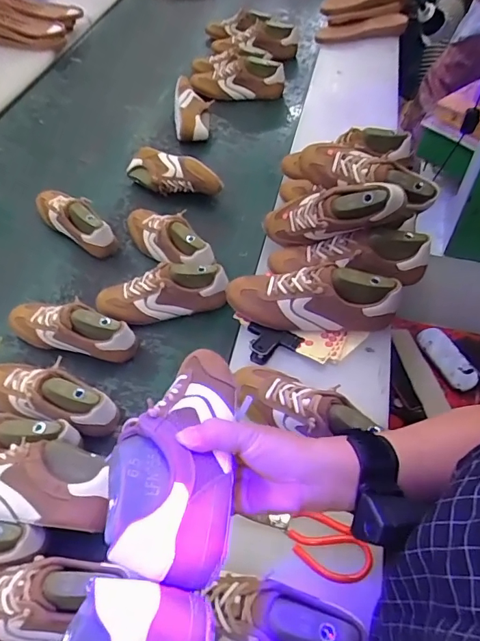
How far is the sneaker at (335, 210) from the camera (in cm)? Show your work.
Opposite edges: (264, 229), (406, 196)
Actual span parallel to the image plane ≈ 24.6 cm
Apparent span = √((406 - 264)² + (229 - 196)²) = 146 px
Focal length ≈ 460 px
Distance from the camera = focal length × actual span / apparent span = 460 × 24.6 / 146 = 77.5 cm
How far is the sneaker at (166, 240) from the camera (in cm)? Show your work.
Opposite edges: (128, 215), (215, 261)
Actual span parallel to the image plane ≈ 19.9 cm
Apparent span = √((215 - 128)² + (261 - 215)²) = 98 px
Distance from the camera = focal length × actual span / apparent span = 460 × 19.9 / 98 = 93.4 cm
